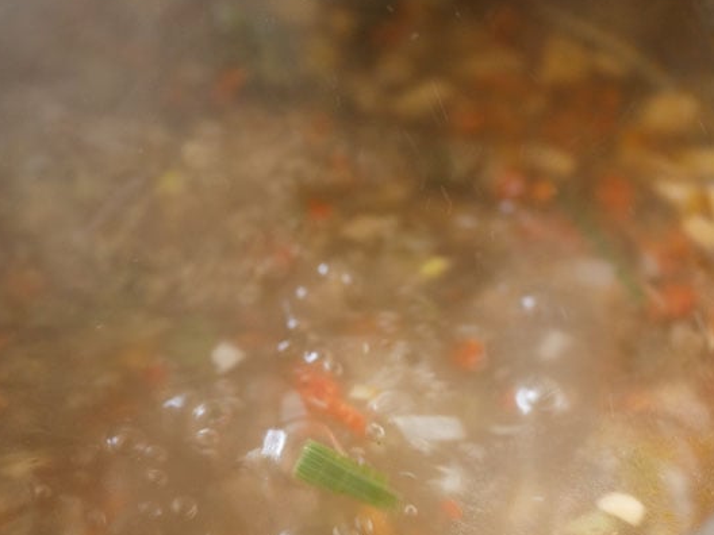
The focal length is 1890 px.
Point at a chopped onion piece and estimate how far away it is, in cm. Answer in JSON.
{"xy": [429, 430], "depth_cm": 40.9}
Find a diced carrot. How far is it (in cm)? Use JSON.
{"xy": [327, 399], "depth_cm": 41.5}
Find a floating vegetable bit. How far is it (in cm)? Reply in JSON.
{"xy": [342, 476], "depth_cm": 39.4}
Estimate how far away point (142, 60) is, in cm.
46.7
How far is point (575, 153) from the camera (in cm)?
46.5
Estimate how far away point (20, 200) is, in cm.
44.2
